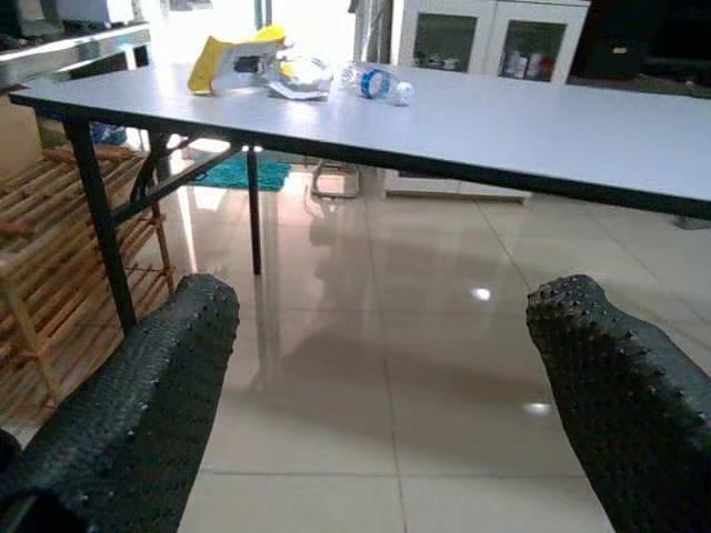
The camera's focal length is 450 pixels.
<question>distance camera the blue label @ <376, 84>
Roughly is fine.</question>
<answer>roughly 75 centimetres</answer>
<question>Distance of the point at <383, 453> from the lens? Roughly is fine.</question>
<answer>roughly 95 centimetres</answer>
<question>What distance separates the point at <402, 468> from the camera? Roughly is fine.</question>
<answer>roughly 92 centimetres</answer>
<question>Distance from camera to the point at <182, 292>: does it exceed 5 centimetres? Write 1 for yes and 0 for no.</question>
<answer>1</answer>
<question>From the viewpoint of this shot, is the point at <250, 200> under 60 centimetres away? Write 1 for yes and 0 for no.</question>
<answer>0</answer>
